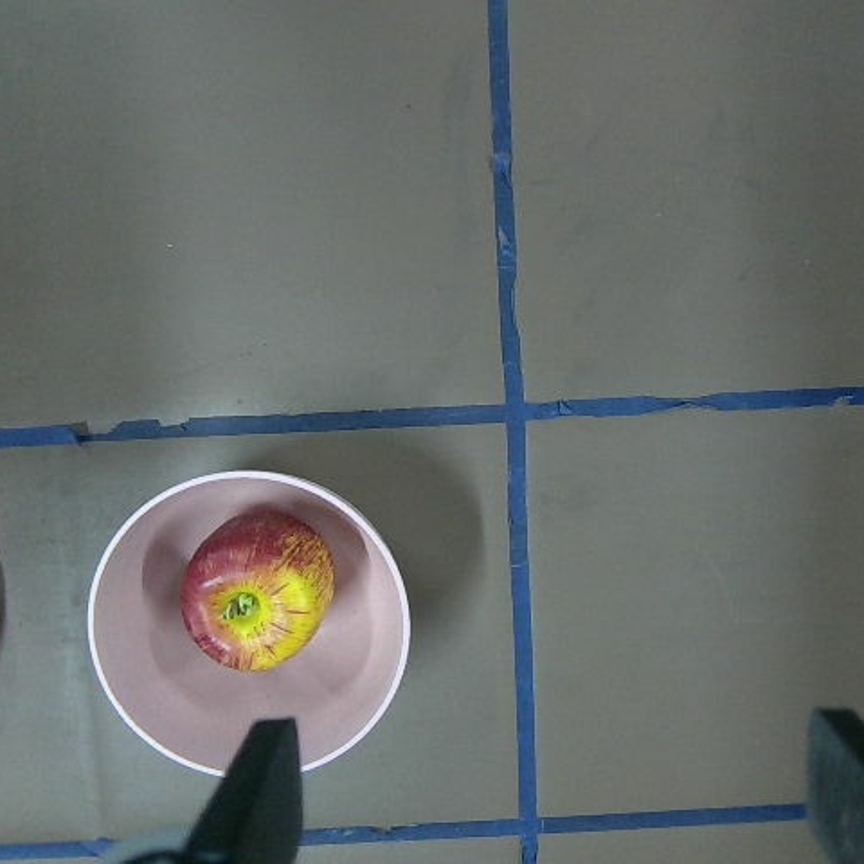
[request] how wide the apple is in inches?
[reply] Approximately 2.7 inches
